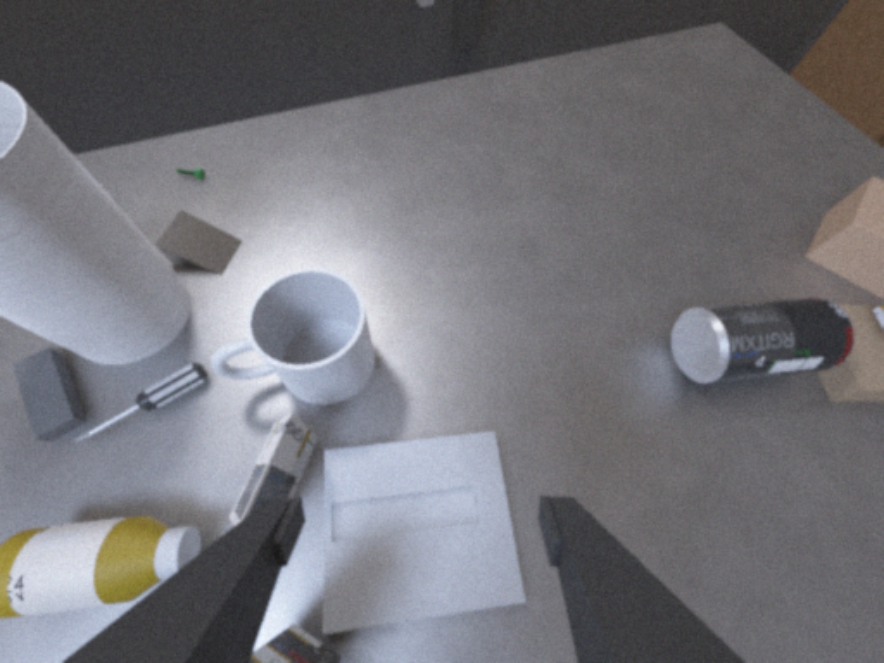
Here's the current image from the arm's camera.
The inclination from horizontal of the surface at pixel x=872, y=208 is 1 deg.
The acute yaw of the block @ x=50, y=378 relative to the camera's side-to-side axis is 54 deg.
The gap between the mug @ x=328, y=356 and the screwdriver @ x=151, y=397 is 3.3 centimetres.
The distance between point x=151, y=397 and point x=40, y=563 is 11.7 centimetres.
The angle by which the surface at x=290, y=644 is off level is 90 deg.
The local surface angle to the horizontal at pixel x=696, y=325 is 90 deg.
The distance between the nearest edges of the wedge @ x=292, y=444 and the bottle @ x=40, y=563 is 2.0 centimetres.
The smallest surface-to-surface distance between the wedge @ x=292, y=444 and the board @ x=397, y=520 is 1.1 centimetres.
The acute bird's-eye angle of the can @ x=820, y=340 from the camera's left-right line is 7 deg.
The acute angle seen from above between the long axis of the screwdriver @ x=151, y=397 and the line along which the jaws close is 38 deg.
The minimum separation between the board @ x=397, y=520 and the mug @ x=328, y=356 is 4.0 centimetres.
